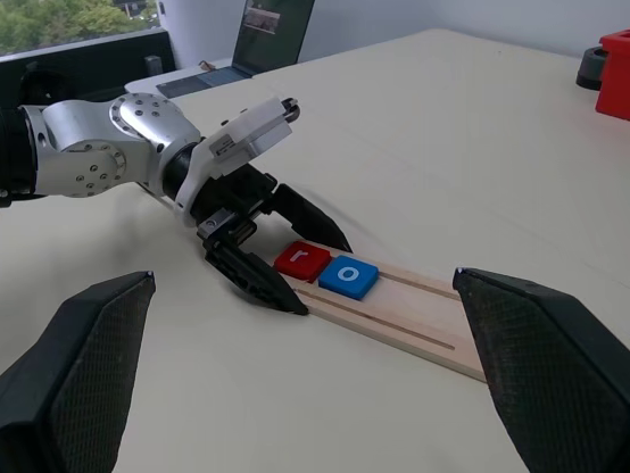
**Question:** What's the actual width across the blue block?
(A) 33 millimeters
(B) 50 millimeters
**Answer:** A

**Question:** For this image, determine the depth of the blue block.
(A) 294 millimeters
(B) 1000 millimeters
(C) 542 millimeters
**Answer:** A

